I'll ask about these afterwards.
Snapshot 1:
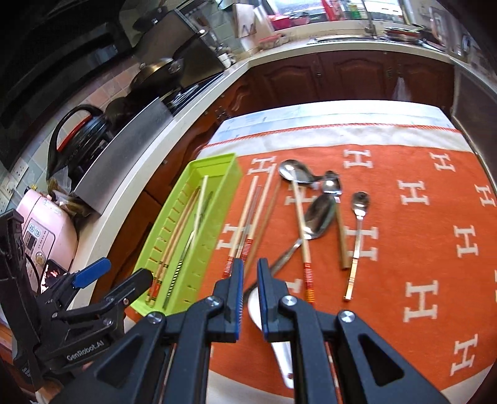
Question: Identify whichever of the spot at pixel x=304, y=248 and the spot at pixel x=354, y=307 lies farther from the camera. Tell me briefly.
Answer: Looks like the spot at pixel x=304, y=248.

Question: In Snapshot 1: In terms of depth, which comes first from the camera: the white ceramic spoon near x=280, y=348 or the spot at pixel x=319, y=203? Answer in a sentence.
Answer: The white ceramic spoon near x=280, y=348 sits closer.

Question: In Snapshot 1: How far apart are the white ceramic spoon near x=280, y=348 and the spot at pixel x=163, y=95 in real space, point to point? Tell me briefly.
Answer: About 0.873 meters, straight-line.

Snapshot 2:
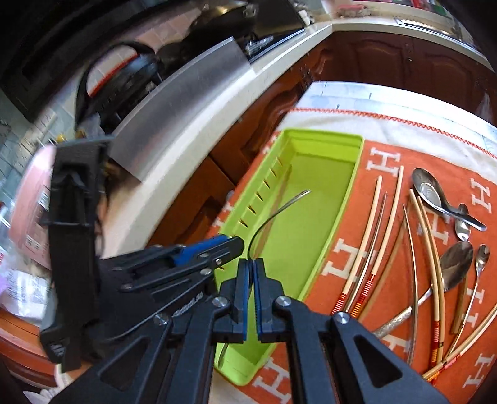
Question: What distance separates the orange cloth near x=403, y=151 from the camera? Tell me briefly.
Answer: Approximately 0.193 meters.

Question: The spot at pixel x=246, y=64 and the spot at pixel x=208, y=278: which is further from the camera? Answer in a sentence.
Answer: The spot at pixel x=246, y=64 sits farther back.

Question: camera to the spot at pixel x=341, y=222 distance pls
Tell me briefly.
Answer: 0.200 meters from the camera.

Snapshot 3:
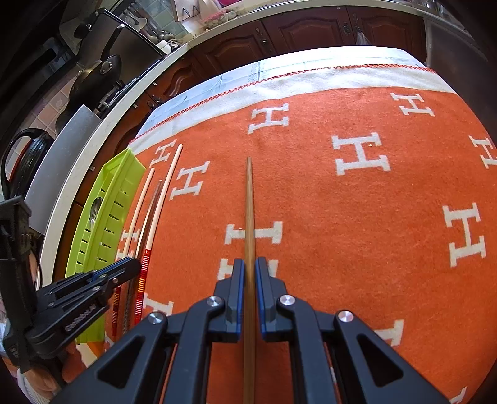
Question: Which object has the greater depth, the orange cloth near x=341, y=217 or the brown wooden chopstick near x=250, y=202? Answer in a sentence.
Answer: The brown wooden chopstick is farther.

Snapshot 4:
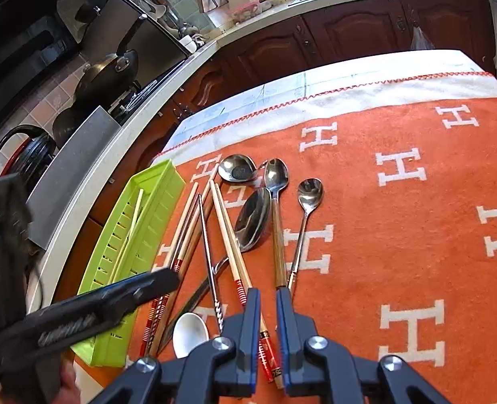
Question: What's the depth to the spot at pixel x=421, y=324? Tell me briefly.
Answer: Estimated at 0.114 meters.

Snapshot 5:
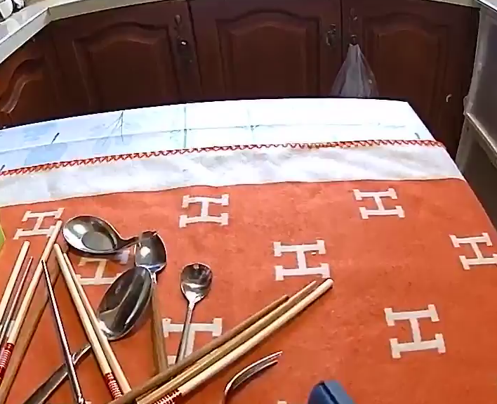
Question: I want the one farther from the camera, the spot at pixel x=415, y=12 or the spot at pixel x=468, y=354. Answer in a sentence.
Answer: It would be the spot at pixel x=415, y=12.

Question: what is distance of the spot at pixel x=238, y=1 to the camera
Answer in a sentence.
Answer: I'd say 0.950 meters.

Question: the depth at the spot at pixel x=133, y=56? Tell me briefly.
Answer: 1.017 meters from the camera.

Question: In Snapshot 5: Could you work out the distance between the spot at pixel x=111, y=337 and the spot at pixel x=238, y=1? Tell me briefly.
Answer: approx 0.878 meters

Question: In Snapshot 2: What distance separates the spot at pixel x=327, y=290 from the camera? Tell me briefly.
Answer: 0.174 meters.

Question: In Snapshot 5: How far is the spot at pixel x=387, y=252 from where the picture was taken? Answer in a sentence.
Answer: It's roughly 0.368 meters from the lens.

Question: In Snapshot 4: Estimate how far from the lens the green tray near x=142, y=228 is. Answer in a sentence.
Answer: It's 0.289 meters away.

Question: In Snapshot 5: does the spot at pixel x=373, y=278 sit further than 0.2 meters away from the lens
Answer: Yes.

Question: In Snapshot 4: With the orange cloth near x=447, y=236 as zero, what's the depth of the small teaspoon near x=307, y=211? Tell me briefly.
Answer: 0.080 meters behind.

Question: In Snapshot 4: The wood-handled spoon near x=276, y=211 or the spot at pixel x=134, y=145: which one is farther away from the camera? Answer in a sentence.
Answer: The farther one is the spot at pixel x=134, y=145.

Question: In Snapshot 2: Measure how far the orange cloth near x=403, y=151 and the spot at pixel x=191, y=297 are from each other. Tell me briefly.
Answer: Roughly 0.302 meters.

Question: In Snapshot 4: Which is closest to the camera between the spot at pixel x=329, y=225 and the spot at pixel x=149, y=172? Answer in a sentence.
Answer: I'd say the spot at pixel x=329, y=225.

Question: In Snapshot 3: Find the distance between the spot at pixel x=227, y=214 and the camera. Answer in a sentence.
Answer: That's 0.160 meters.

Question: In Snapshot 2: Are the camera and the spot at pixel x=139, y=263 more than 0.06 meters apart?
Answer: Yes.

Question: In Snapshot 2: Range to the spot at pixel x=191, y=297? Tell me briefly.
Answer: Close to 0.097 meters.

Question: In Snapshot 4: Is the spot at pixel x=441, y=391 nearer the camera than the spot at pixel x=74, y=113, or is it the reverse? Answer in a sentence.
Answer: The spot at pixel x=441, y=391 is closer.

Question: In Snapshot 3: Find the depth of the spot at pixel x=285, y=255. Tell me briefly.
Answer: Estimated at 0.125 meters.

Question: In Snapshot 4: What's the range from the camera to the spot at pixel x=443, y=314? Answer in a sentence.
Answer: The spot at pixel x=443, y=314 sits about 0.109 meters away.

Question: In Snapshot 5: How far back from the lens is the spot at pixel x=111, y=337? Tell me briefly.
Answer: 0.296 meters or so.

